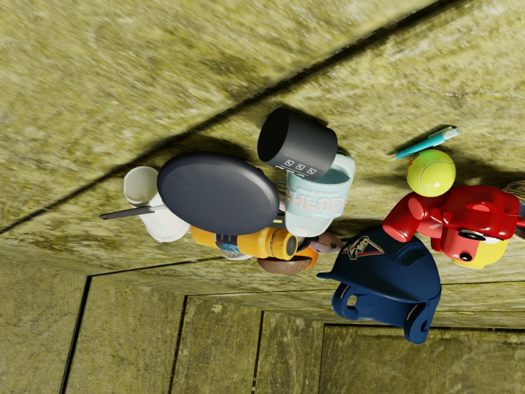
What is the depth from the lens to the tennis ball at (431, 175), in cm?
68.6
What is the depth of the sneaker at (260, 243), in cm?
115.6
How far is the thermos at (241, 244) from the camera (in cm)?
106.9
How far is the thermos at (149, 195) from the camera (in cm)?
97.7
